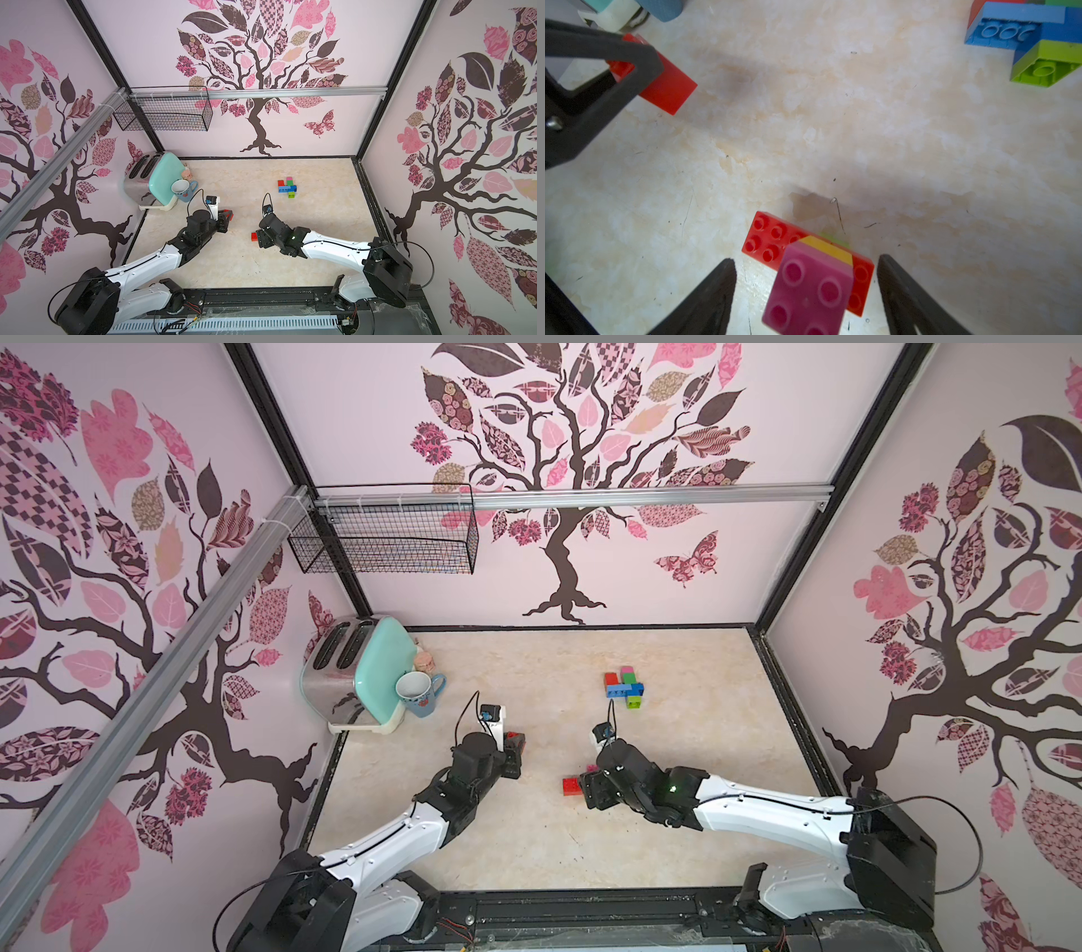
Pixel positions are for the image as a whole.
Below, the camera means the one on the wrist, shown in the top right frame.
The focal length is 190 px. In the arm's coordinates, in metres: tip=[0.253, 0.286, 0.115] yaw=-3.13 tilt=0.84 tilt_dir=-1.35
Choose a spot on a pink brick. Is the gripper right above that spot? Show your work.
Pink brick: at (809, 293)
Going straight down, the gripper lands at: (808, 268)
Error right in the picture: about 0.005 m
Error up in the picture: about -0.007 m
Picture right, in the arm's axes = (cos(yaw), sin(yaw)) = (cos(-3.13), sin(-3.13)) = (-1.000, -0.012)
Picture up, in the arm's axes = (-sin(yaw), cos(yaw)) = (0.012, -1.000)
Move = error right * picture right + error up * picture up = 0.005 * (-1.000, -0.012) + (-0.007) * (0.012, -1.000) = (-0.005, 0.007) m
New position = tip + move = (0.253, 0.286) + (-0.005, 0.007) = (0.248, 0.293) m
Length of the move = sqrt((-0.005)^2 + 0.007^2) = 0.009 m
Lined up (within 0.02 m)? 0.009 < 0.02, so yes
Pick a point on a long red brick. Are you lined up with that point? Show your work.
Long red brick: at (775, 241)
Going straight down, the gripper lands at: (808, 268)
Error right in the picture: about -0.035 m
Error up in the picture: about 0.010 m
Picture right, in the arm's axes = (cos(yaw), sin(yaw)) = (cos(-3.13), sin(-3.13)) = (-1.000, -0.012)
Picture up, in the arm's axes = (-sin(yaw), cos(yaw)) = (0.012, -1.000)
Move = error right * picture right + error up * picture up = -0.035 * (-1.000, -0.012) + 0.010 * (0.012, -1.000) = (0.035, -0.010) m
New position = tip + move = (0.253, 0.286) + (0.035, -0.010) = (0.288, 0.276) m
Length of the move = sqrt(0.035^2 + (-0.010)^2) = 0.036 m
Lined up (within 0.02 m)? 0.036 >= 0.02, so no
